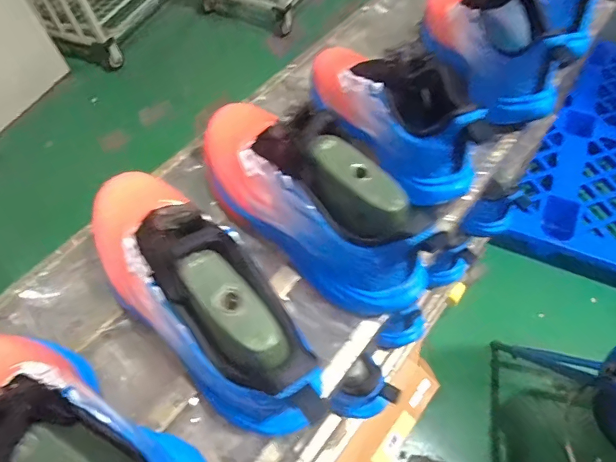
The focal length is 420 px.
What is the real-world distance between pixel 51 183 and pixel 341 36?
68.83 inches

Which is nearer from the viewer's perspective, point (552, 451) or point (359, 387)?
point (359, 387)

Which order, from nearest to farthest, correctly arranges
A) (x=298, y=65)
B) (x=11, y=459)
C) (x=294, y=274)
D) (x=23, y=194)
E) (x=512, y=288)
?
(x=11, y=459) < (x=294, y=274) < (x=298, y=65) < (x=512, y=288) < (x=23, y=194)

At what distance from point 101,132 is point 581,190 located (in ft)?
6.673

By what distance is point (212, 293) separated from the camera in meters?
0.260

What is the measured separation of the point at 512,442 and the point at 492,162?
1049mm

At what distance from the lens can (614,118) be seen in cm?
163.8

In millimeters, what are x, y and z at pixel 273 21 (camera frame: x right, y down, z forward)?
(-177, -1082, 2183)

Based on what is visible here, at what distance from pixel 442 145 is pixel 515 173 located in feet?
1.509

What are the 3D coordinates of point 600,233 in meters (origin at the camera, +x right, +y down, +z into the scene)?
(0.952, 0.010, 1.357)

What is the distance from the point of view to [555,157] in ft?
5.107

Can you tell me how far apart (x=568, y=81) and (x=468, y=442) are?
961mm

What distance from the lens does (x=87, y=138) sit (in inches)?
77.45

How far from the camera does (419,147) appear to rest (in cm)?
37.6

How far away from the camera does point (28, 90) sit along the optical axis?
1.881 meters

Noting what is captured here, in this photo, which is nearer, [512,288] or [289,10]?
[512,288]

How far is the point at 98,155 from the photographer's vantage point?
2002mm

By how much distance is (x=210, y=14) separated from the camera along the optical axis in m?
2.360

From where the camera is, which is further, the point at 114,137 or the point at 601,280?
the point at 114,137

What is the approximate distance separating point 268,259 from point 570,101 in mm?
1747

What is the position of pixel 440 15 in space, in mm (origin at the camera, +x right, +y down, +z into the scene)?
(167, -272, 530)

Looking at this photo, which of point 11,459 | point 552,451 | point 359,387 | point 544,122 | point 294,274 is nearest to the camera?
point 11,459

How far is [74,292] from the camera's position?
42.6 centimetres
